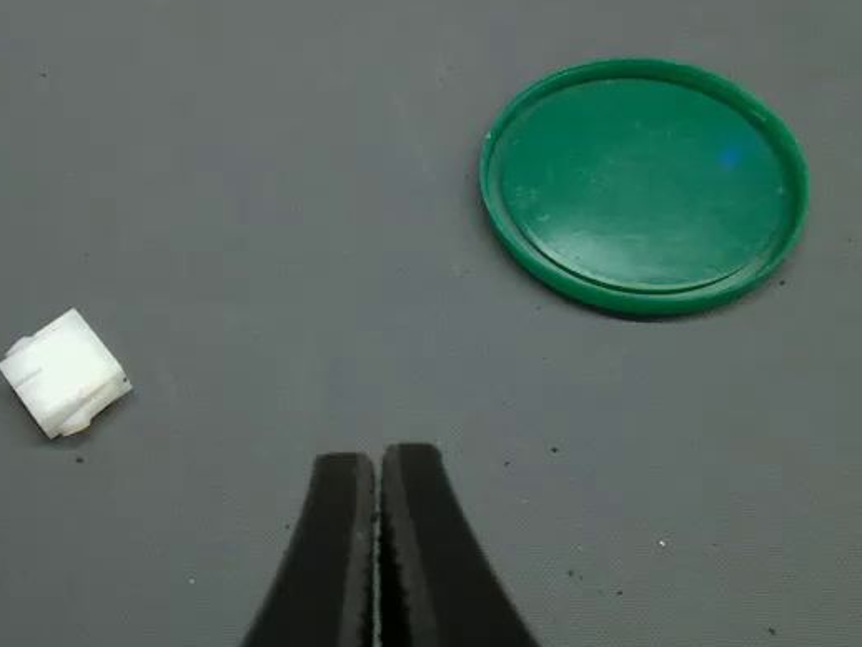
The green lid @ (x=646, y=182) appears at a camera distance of 0.278 m.
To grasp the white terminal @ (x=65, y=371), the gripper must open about 0.024 m.
